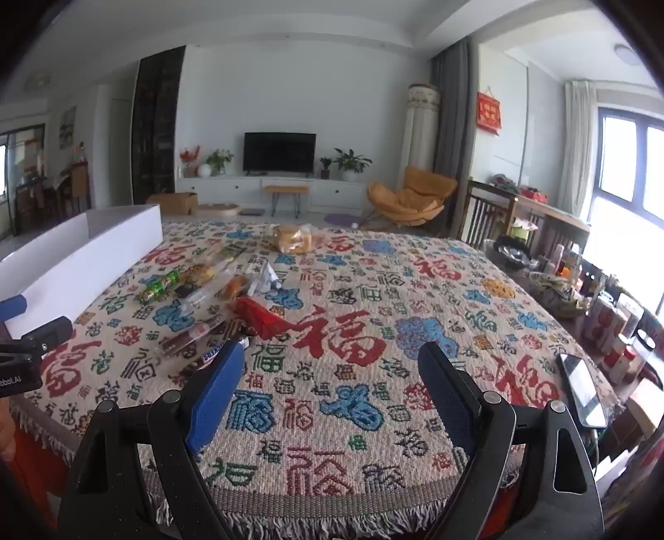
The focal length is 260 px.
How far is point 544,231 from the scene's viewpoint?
2217mm

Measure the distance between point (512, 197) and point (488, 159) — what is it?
31.34 inches

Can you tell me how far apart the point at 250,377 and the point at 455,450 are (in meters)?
0.22

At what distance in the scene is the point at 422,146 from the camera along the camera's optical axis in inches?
96.80

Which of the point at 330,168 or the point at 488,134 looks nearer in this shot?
the point at 488,134

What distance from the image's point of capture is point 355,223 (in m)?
2.42

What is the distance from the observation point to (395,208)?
75.73 inches

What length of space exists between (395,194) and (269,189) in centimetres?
132.4

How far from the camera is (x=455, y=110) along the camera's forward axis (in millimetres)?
2022

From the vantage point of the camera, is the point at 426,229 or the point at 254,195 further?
the point at 254,195

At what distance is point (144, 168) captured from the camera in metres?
2.58

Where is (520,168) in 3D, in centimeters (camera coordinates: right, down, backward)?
(213.6, -119.3, -208.1)

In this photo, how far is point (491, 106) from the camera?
1729 millimetres

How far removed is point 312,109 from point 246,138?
2.792 ft

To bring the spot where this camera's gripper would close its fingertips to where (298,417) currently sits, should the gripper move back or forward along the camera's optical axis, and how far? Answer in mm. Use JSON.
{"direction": "forward", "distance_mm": 85}

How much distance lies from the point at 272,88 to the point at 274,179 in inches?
46.79

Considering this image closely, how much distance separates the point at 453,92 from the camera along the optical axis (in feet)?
6.42

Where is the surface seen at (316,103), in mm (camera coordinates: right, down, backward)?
(-149, -2010, -2524)

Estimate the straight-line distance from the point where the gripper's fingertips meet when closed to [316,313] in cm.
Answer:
24.3

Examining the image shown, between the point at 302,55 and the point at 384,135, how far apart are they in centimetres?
145.7

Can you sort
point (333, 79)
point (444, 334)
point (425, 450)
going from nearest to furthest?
point (425, 450) < point (444, 334) < point (333, 79)

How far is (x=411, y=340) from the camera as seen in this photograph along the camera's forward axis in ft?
1.08

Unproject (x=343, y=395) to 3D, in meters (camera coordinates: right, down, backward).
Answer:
(0.015, 0.124, -0.243)

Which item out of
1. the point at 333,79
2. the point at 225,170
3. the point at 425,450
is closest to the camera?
the point at 425,450

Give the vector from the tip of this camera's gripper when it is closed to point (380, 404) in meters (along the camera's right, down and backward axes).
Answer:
(0.052, 0.096, -0.106)

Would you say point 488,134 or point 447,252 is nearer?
point 447,252

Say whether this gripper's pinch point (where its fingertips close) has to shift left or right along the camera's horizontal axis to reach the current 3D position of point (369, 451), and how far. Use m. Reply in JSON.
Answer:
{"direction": "right", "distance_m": 0.035}
